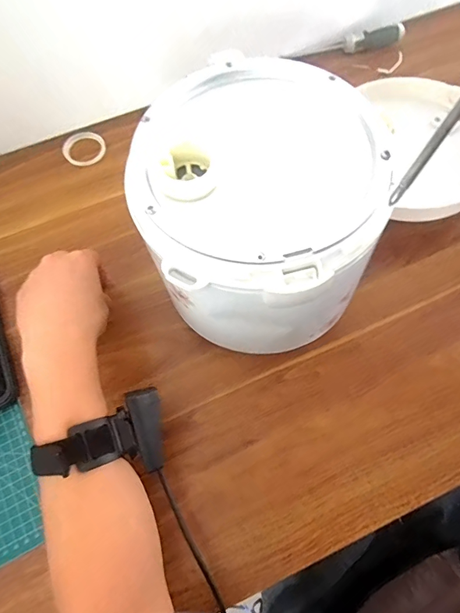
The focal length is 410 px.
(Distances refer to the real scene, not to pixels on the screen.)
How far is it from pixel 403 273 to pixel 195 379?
0.264 m

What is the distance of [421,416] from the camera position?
0.405 meters

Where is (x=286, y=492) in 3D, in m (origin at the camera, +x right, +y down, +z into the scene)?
(0.054, 0.177, 0.382)

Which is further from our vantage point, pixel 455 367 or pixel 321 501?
pixel 455 367

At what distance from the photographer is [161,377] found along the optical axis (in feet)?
1.432

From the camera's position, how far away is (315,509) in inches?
14.75

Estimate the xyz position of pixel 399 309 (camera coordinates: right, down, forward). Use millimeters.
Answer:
(188, 3, 449)

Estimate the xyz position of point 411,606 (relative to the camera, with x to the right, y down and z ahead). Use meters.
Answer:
(0.168, 0.278, 0.360)

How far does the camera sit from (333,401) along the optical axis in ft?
1.362

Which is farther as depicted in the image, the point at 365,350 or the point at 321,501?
the point at 365,350

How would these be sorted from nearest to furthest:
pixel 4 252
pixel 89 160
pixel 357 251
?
pixel 357 251
pixel 4 252
pixel 89 160

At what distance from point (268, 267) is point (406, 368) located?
239mm

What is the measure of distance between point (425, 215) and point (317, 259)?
24.3 cm

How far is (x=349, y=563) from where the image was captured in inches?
16.64

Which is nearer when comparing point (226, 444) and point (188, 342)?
point (226, 444)

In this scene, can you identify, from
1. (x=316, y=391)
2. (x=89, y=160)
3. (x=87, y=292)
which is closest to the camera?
(x=87, y=292)

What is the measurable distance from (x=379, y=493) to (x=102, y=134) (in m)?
0.565

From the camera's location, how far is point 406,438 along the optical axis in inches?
15.64

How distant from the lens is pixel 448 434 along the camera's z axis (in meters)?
0.396

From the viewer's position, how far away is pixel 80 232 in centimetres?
51.9

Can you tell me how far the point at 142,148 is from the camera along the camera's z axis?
0.320 m

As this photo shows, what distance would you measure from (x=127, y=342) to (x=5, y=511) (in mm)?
195

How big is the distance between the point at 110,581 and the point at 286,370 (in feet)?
0.788
